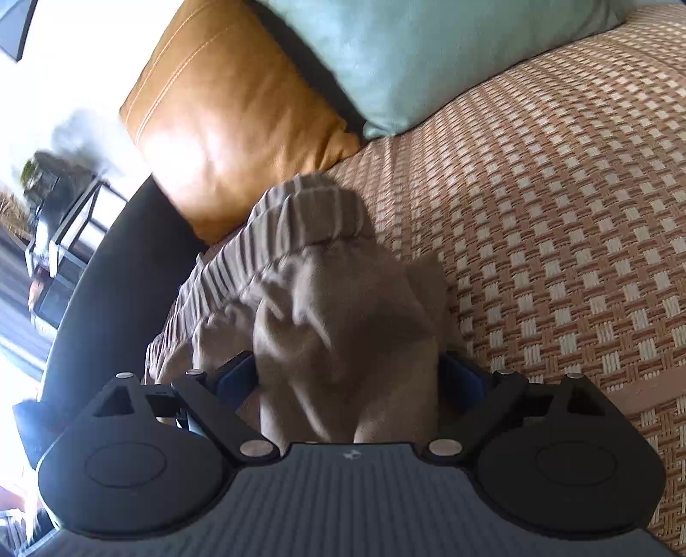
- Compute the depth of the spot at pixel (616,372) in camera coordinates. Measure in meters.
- Around 0.086 m.
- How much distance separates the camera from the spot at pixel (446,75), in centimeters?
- The camera is 28.4 cm from the spot at pixel (446,75).
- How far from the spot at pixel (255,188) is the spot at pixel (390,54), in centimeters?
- ~28.4 cm
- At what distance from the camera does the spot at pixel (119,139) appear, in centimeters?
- Depth: 69.9 cm.
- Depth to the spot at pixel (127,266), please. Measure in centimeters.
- The spot at pixel (127,266) sits about 58.4 cm away.
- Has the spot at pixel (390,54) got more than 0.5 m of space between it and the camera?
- no
